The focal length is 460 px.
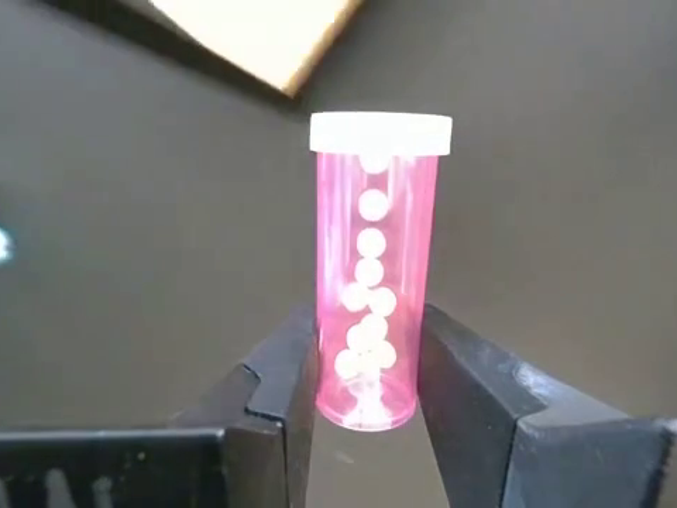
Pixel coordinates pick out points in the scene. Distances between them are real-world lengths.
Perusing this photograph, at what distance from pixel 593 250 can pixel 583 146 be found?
48 millimetres

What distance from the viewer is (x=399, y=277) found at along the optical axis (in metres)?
0.091

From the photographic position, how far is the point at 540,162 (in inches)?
8.44

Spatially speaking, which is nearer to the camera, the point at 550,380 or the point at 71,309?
the point at 550,380

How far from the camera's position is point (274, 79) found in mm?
193

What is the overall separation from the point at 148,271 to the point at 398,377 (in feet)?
0.691

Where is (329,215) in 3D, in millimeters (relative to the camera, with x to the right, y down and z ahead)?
(-2, -8, 91)

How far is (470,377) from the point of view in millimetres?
72

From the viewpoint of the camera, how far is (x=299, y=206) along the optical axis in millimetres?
241

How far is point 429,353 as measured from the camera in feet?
0.296

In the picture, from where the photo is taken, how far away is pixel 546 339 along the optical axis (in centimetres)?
22.4

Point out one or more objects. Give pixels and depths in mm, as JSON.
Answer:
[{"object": "pink medicine bottle", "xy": [373, 268], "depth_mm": 89}]

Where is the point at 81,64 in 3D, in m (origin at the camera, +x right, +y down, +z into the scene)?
(-0.146, -0.108, 0.259)

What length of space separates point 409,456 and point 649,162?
0.604ft

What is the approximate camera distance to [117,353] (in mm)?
278

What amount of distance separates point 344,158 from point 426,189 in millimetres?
17

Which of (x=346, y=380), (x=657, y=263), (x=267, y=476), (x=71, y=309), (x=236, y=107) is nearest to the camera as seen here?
(x=267, y=476)

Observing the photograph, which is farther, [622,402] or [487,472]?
[622,402]
